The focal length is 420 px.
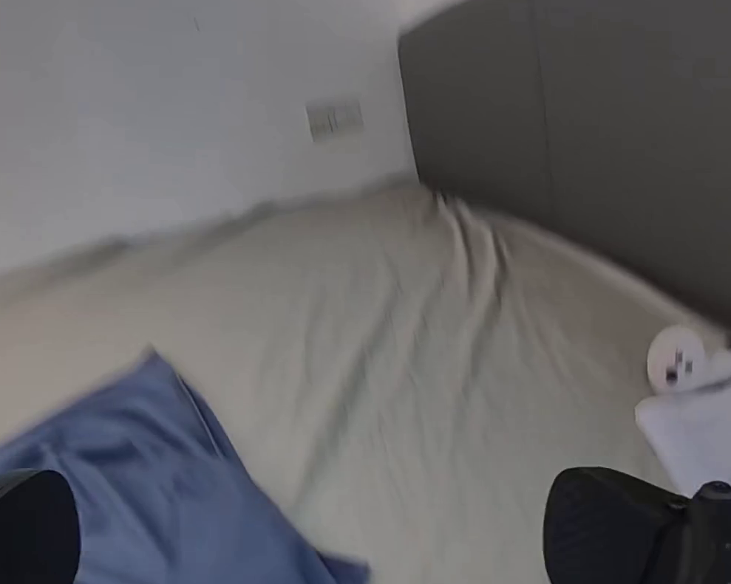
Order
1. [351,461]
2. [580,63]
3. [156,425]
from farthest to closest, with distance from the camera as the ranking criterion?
[580,63], [156,425], [351,461]

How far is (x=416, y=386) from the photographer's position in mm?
481

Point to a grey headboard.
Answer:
(717, 162)

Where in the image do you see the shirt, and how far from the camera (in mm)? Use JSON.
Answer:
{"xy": [173, 528], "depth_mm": 316}

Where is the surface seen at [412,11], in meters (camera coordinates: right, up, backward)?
(0.162, 0.834, -1.071)

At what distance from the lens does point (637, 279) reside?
1.818 ft

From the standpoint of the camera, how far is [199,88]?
1159 mm

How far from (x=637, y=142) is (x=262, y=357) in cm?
60.8

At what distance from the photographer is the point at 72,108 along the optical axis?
1049mm

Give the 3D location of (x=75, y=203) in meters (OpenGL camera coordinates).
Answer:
(-0.971, 0.293, -1.163)

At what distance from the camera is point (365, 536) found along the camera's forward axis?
30.9 centimetres

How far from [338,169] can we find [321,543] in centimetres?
124.7

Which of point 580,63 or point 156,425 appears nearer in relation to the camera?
point 156,425

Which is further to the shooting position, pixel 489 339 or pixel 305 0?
pixel 305 0

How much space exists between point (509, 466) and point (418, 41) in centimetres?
104.4

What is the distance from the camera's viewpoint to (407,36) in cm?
104.4

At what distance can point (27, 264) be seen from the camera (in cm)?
117.8

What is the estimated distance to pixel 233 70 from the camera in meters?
1.167

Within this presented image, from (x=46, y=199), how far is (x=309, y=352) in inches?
47.53
